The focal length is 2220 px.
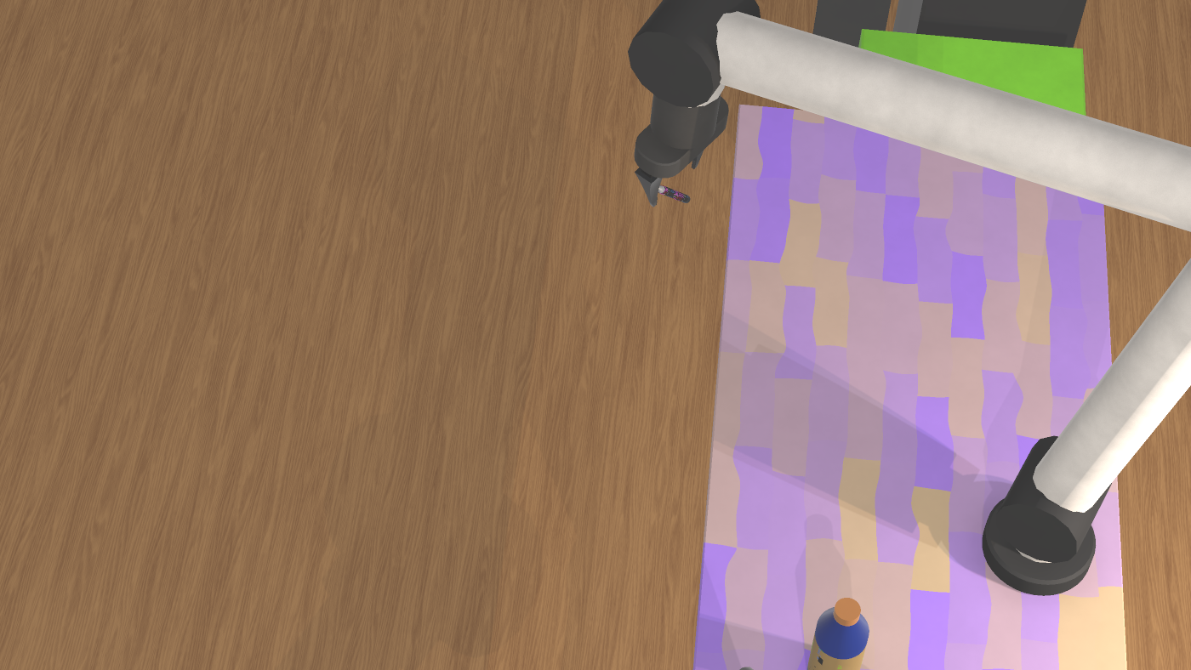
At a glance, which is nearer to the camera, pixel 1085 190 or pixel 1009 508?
pixel 1085 190

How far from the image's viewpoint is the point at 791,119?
3.189 m

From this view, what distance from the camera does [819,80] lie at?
230.3 centimetres

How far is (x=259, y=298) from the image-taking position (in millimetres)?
3759

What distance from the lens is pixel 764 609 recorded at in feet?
8.890

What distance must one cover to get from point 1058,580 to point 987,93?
0.731 metres

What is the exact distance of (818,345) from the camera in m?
2.950

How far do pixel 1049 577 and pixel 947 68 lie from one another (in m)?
1.101

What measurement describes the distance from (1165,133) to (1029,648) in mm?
1626

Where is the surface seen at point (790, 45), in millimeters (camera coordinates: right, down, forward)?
(205, -303, 2321)

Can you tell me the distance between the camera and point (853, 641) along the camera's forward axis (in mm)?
2549

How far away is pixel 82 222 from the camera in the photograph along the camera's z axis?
3.848m

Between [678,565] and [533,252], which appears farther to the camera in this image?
[533,252]

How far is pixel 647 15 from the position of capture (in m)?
4.181

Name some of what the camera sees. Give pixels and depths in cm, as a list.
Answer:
- bottle [840,638]: 254.6 cm

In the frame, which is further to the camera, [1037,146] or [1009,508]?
[1009,508]

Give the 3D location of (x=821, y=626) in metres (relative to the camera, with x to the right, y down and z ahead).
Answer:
(0.261, 0.337, 2.564)

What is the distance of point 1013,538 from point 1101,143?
652mm
